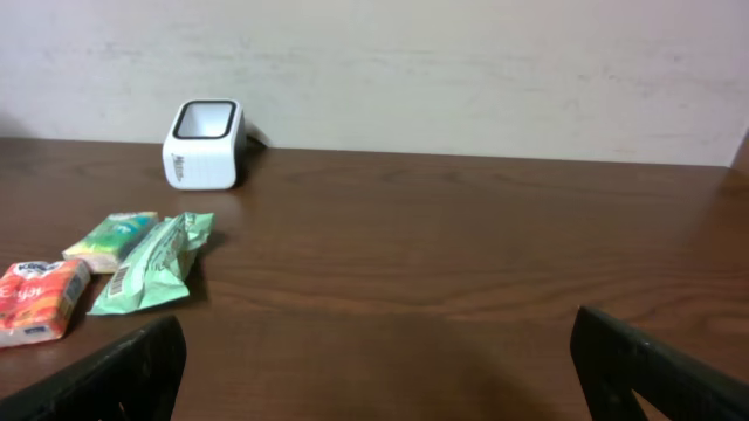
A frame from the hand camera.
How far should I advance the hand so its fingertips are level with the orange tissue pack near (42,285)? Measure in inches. 6.7
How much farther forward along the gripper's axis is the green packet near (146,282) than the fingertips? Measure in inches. 6.8
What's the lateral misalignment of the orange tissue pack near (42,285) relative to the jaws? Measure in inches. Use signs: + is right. -10.2
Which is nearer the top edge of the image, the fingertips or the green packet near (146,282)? the green packet near (146,282)
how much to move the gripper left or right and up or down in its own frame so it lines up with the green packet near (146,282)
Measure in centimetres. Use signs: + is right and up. (-17.8, -10.5)
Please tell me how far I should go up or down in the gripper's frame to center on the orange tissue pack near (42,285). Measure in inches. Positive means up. -4.2
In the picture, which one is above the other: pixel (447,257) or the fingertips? pixel (447,257)
